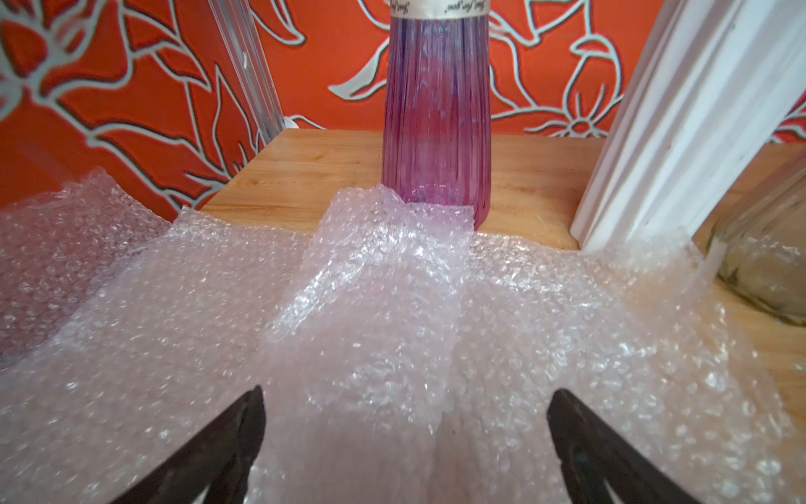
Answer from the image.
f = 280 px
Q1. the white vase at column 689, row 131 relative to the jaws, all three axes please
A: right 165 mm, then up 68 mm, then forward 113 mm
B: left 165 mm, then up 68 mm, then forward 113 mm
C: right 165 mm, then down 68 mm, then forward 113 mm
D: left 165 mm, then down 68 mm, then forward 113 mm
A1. A: right 165 mm, then up 68 mm, then forward 113 mm

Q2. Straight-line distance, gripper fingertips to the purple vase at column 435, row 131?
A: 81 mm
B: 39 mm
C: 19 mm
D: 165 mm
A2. D: 165 mm

